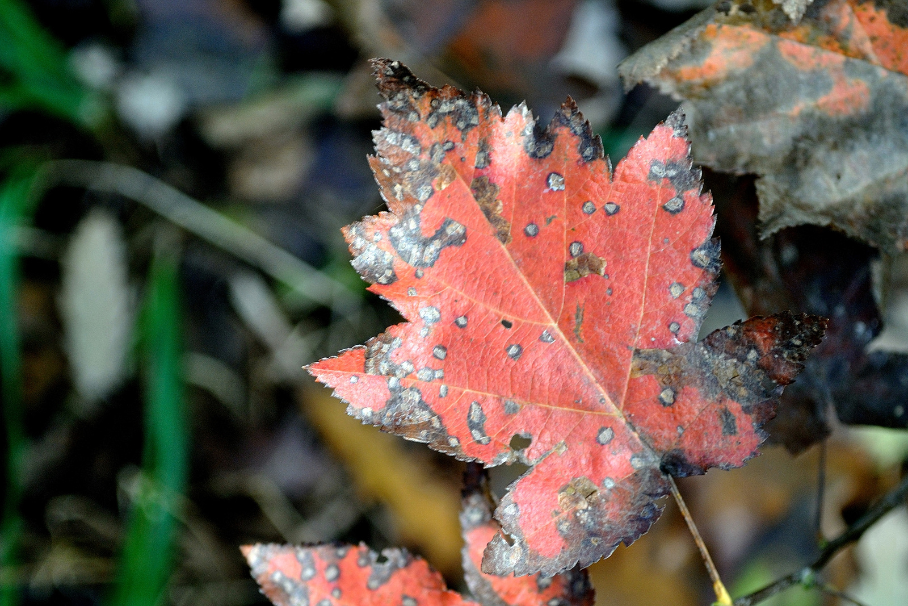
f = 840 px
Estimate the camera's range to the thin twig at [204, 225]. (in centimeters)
~21.3 cm
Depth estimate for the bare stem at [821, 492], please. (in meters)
~0.125 m
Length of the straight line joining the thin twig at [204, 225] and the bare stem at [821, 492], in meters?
~0.155 m
